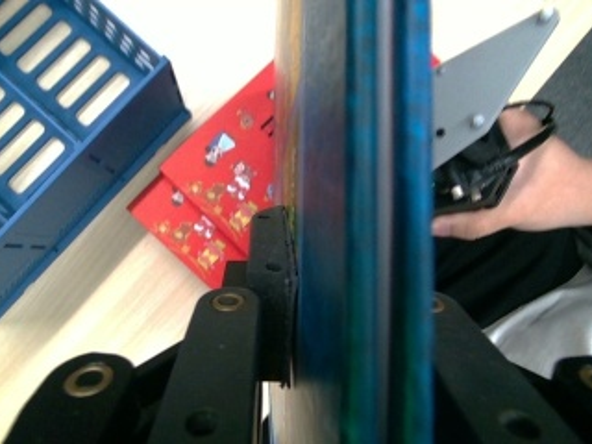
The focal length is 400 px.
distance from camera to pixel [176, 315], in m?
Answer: 0.346 meters
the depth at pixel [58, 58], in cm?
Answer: 34.9 centimeters
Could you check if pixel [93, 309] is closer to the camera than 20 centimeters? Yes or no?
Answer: no
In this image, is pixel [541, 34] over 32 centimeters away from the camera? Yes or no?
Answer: no
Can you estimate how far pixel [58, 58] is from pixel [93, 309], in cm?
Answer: 22.8 centimeters
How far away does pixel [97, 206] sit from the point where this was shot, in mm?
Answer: 339 millimeters
